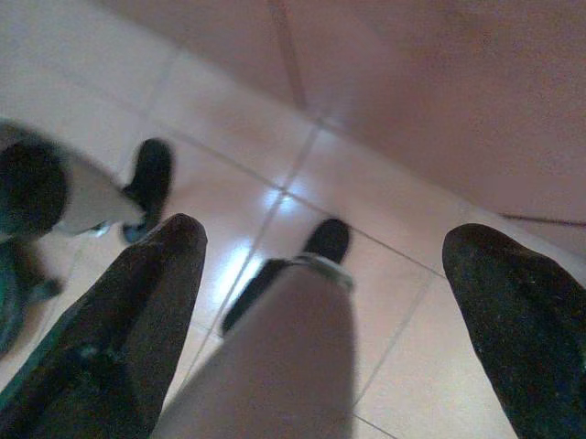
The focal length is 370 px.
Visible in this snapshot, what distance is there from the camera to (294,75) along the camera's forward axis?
0.418 m

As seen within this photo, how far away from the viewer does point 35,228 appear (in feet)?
1.116

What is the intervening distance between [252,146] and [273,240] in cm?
17.3

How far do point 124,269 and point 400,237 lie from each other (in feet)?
2.014

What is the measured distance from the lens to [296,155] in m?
0.653

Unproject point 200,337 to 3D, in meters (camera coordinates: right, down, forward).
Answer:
(-0.178, 0.233, 0.698)

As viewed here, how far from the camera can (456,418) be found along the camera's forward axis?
0.661 metres

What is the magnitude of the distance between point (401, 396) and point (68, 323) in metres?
0.727

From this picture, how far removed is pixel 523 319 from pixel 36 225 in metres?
0.392

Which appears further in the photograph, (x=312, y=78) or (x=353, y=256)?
(x=353, y=256)

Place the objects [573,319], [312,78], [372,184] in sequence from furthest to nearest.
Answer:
[372,184] → [312,78] → [573,319]

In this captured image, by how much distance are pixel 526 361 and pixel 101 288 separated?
0.079 m

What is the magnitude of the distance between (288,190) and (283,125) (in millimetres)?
115

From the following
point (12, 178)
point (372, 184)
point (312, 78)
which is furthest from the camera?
point (372, 184)

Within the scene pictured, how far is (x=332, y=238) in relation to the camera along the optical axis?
2.110 feet

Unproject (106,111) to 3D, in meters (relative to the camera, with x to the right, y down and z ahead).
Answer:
(-0.350, -0.194, 0.687)

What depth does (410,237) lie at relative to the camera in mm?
641

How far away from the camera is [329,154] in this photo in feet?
2.131

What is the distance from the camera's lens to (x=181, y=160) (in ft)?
2.225

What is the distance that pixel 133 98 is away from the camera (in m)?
0.678

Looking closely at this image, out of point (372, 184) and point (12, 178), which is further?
point (372, 184)

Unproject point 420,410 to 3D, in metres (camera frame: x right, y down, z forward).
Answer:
(0.231, 0.356, 0.669)

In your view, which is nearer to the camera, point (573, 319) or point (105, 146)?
point (573, 319)
